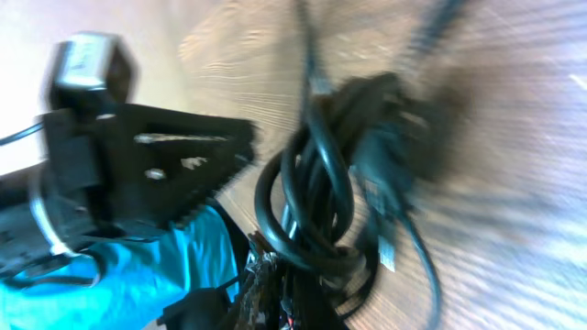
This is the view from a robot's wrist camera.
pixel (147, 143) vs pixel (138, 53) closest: Pixel (147, 143).
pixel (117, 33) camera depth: 73.4 centimetres.
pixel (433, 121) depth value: 15.6 centimetres.
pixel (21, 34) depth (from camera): 65.6 centimetres.
